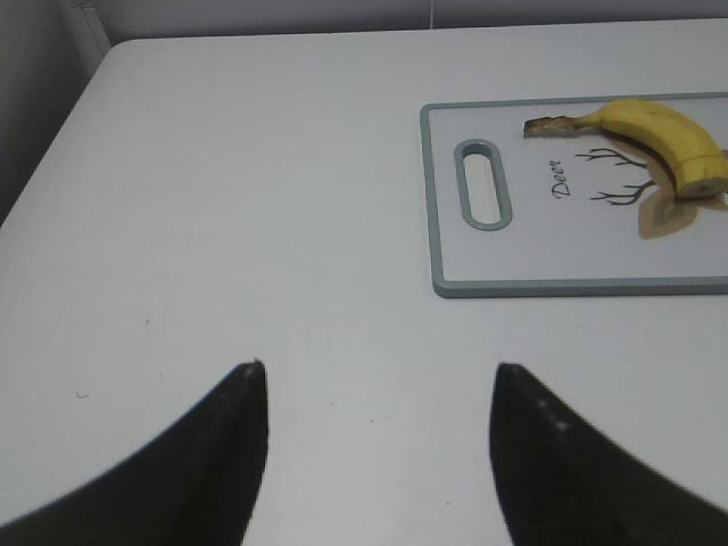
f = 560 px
Which is closer to where the photo was taken from, point <485, 264> or point <568, 64>? Reply in plain English. I'd say point <485, 264>.
Depth estimate for point <280, 399>, please. Reply in plain English. Roughly 361 mm.
depth of point <427, 501>
Reply in plain English. That's 316 mm.
For point <530, 181> and point <67, 133>, which is farther from the camera? Reply in plain English. That's point <67, 133>.
Estimate the camera's range to point <150, 407>. Reply in plain English. About 362 mm from the camera.
Point <427, 501> is how far from point <67, 133>? Reply in plain English. Roughly 490 mm in a straight line.
From point <485, 264>, how far is point <568, 64>? Reply in plain English. They're about 296 mm apart.
